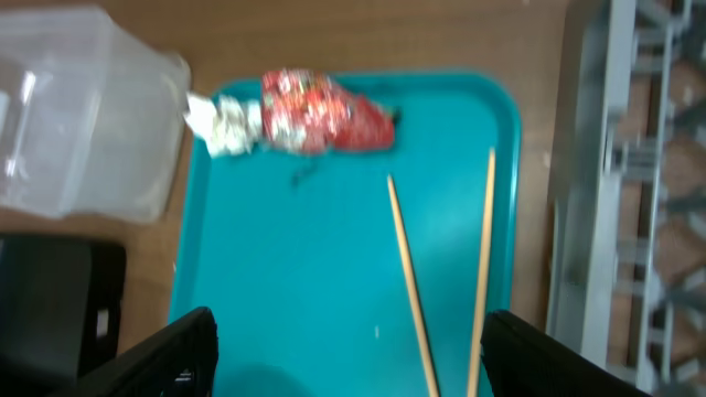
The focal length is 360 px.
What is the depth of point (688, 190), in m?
0.217
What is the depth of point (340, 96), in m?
0.296
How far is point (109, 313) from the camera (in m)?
0.386
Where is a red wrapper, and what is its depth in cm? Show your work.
Pixel: (320, 117)
Edge pixels: (328, 77), (328, 148)
Apparent size = 148 - 77 = 71 px
Actual size ≈ 6.0 cm
Depth = focal length · actual size / apparent size = 360 · 6.0 / 71 = 30.4 cm
